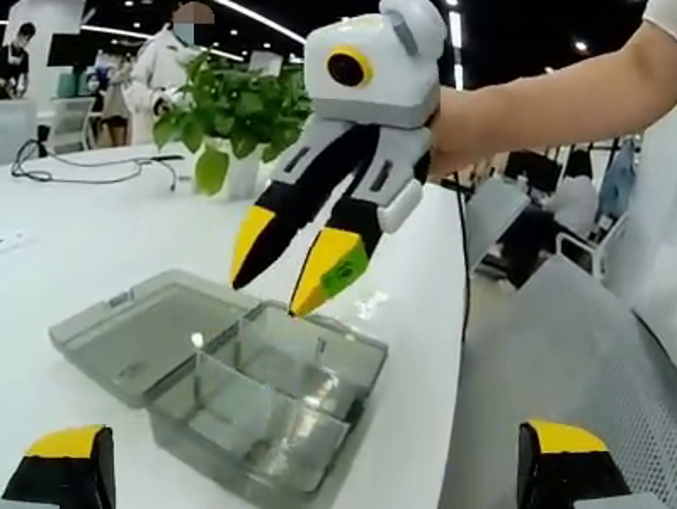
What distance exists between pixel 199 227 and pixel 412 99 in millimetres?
453

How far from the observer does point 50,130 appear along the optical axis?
75.80 inches

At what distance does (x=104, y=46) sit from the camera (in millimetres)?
3818

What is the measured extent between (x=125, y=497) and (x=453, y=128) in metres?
0.32

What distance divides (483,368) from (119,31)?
597.7 cm

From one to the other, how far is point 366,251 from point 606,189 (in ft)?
9.56

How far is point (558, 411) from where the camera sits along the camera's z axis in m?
0.21

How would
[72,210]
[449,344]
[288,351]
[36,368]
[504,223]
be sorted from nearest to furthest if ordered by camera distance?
[36,368]
[288,351]
[449,344]
[72,210]
[504,223]

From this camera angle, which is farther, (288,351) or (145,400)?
(288,351)

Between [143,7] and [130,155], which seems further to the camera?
[143,7]

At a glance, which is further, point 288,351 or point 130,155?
point 130,155

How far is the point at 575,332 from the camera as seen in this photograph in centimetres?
25.6

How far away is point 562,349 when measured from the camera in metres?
0.26

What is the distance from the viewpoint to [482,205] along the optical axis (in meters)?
1.39

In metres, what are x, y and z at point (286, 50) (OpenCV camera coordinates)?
(-0.769, -3.268, 5.022)

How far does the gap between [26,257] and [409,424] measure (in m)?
0.48

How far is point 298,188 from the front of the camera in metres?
0.21

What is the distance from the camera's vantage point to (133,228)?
0.49 meters

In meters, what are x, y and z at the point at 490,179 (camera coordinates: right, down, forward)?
(0.690, -0.341, 1.497)

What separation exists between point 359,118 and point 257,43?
19.466ft

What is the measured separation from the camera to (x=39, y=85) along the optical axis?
2.40m

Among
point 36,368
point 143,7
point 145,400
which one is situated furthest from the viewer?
point 143,7

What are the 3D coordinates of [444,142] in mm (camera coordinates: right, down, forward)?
(75, -79, 236)
